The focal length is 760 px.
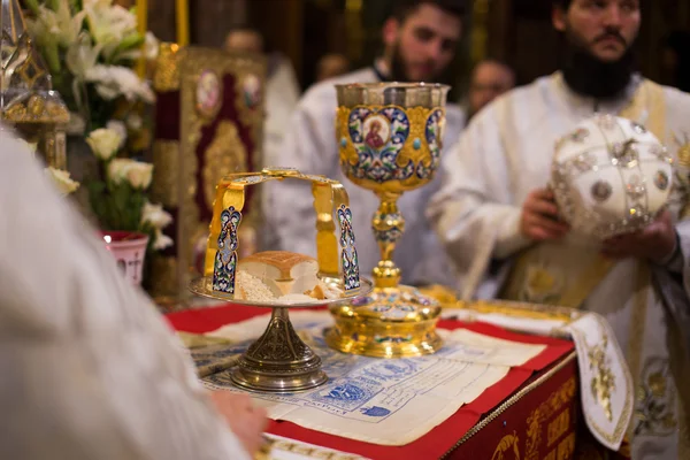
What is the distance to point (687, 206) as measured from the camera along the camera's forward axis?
217cm

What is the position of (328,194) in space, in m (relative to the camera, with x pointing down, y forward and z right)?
(-0.07, 1.50, -0.03)

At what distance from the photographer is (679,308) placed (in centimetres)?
219

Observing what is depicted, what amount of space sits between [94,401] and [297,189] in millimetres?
2760

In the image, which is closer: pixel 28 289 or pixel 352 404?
pixel 28 289

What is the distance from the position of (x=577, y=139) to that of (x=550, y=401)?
701 millimetres

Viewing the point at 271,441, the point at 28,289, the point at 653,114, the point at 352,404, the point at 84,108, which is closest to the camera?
the point at 28,289

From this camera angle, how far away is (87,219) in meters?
0.82

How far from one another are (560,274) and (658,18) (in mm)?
1032

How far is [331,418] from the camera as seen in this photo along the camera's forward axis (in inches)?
48.8

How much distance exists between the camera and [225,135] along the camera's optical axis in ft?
7.55

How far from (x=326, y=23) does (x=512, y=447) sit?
4.67m

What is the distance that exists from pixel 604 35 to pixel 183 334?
60.0 inches

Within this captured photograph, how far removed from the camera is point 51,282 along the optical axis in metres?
0.63

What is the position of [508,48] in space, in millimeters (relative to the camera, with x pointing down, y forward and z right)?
(-1092, 4559, 988)

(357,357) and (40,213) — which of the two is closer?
(40,213)

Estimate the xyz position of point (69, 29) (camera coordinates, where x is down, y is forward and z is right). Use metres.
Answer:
(-0.48, 1.80, -0.65)

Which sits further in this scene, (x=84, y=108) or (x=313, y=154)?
(x=313, y=154)

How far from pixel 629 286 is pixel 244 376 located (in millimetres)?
1342

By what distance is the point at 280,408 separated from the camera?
4.15 ft

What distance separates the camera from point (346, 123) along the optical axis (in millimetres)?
1653

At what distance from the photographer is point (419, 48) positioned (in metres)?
3.30

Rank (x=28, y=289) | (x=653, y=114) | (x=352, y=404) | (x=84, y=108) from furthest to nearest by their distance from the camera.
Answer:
(x=653, y=114) → (x=84, y=108) → (x=352, y=404) → (x=28, y=289)
